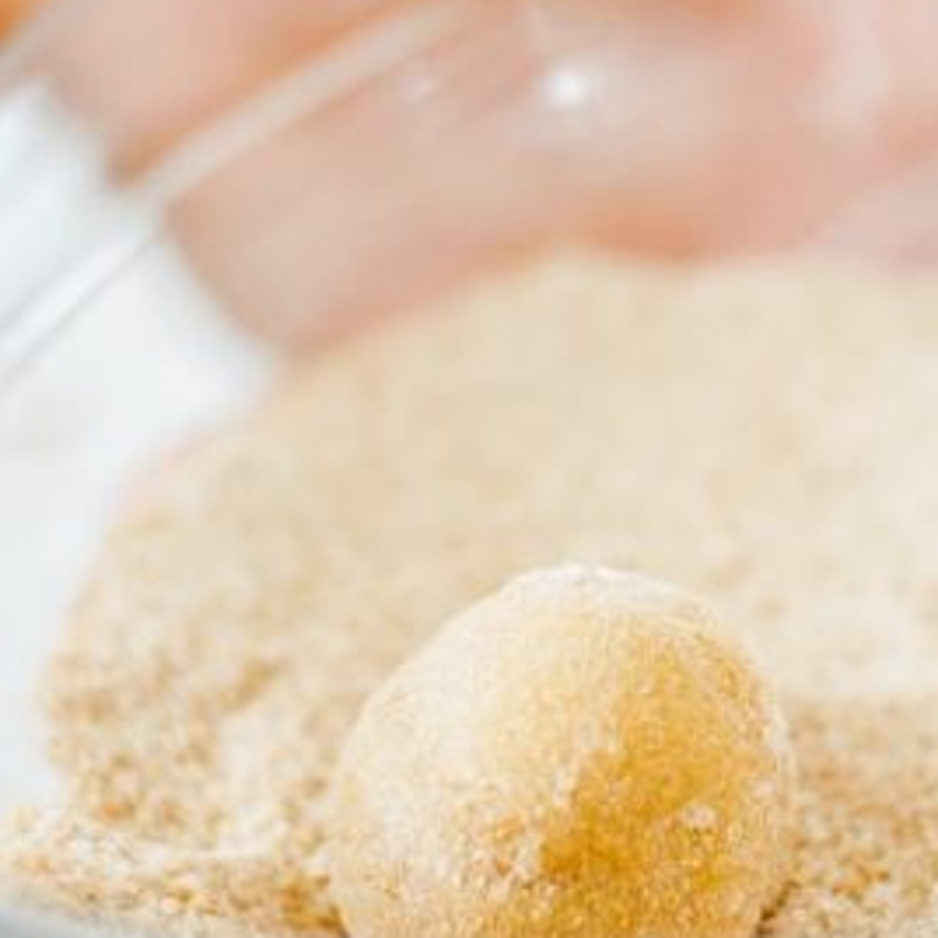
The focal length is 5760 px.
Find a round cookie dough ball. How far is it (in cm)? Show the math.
Position in the image: (565, 785)
Opposite edges: (327, 841), (785, 740)
Span in the image = sqrt((785 - 327)^2 + (841 - 740)^2) = 469 px
Actual span: about 3.8 cm
Distance = focal length * actual span / span in the image = 5760 * 3.8 / 469 = 46.7 cm
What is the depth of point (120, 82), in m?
0.569
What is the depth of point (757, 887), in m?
0.467
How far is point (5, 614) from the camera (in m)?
0.514
